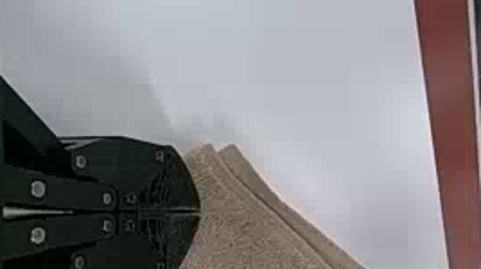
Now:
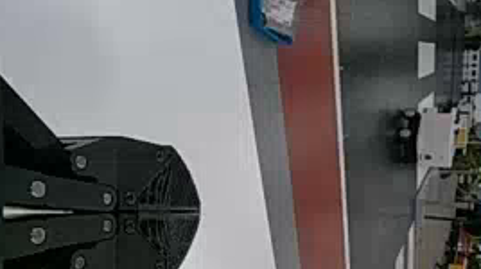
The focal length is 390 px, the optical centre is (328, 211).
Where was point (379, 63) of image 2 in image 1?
out of view
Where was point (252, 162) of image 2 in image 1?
[407, 34]
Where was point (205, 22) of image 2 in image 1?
out of view
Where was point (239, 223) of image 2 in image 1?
[395, 104]
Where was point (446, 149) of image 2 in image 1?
out of view
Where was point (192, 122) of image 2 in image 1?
out of view
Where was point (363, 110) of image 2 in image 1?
out of view
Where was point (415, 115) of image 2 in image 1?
out of view
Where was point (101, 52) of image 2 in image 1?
out of view
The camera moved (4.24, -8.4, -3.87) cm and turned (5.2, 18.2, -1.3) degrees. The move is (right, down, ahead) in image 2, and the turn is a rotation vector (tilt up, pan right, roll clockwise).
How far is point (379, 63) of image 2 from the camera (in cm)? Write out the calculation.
Same point in image 1: out of view, so can't triangulate
Depth ≈ 403.5 cm
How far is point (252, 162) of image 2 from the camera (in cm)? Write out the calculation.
Same point in image 1: (407, 34)
Lens distortion: small
Corrected for the turn = (407, 34) rotated by (-5.2, -18.2, 1.3) degrees = (285, 78)
Shift in y = 78 - 162 = -84 px
Pixels from centre = 78 - 211 = -133 px
Depth = (focal length · move down - pixels from centre · move ahead) / shift = (390 · (-8.4) - (-133) · (-3.87)) / (-84) = (-3276 - 514.71) / (-84) = -3790.71 / (-84) = 45.1 cm
